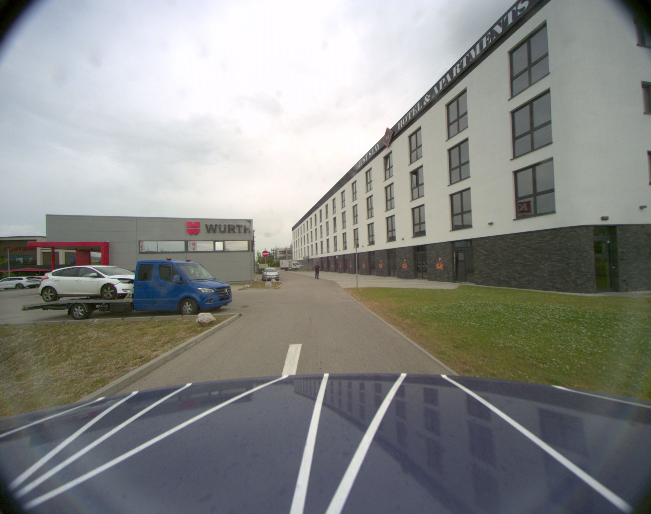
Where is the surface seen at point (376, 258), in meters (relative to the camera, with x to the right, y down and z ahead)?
(5.59, -0.16, 25.61)

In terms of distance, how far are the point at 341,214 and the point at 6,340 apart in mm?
32458

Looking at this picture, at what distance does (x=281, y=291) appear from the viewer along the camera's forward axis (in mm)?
16054

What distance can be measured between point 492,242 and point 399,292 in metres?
6.00

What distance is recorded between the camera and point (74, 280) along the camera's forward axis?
9.17 meters

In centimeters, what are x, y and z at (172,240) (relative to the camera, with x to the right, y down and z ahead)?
(-1478, -183, 2194)

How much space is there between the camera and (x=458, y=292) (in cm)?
1175

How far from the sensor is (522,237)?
38.0 feet

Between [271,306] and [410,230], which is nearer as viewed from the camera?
[271,306]

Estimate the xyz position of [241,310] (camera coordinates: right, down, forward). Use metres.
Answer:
(-3.88, 2.32, 10.40)

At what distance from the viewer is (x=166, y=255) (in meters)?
21.8

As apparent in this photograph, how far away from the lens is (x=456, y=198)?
52.1 ft

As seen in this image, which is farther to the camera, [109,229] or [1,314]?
[109,229]

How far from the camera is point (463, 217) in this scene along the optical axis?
15.0m

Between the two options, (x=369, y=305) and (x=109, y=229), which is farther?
(x=109, y=229)

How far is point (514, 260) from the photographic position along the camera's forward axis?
39.2 feet

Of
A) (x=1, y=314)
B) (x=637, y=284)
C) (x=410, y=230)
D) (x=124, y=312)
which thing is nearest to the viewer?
(x=124, y=312)

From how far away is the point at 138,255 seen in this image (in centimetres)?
2109

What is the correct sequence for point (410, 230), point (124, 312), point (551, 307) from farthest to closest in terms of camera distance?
point (410, 230)
point (124, 312)
point (551, 307)

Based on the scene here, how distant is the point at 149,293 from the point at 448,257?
17039mm

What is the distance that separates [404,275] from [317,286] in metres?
8.31

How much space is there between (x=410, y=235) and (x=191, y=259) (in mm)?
20799

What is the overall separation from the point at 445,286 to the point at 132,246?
26.3m
